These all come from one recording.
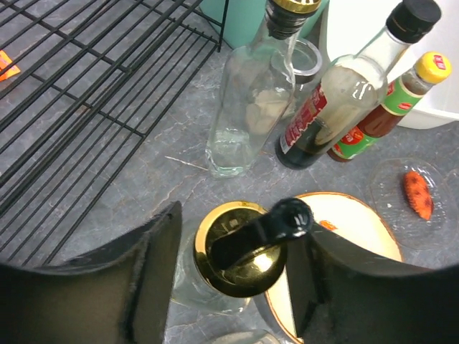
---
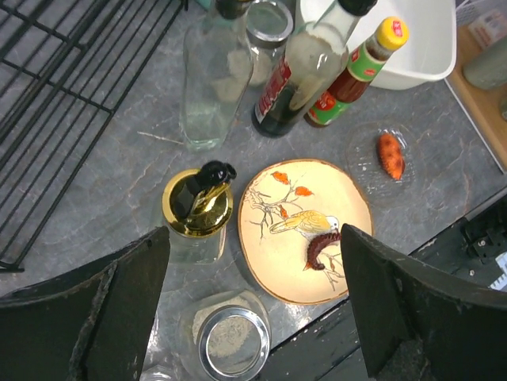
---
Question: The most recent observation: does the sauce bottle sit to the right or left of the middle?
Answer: right

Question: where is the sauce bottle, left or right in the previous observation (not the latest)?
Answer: right

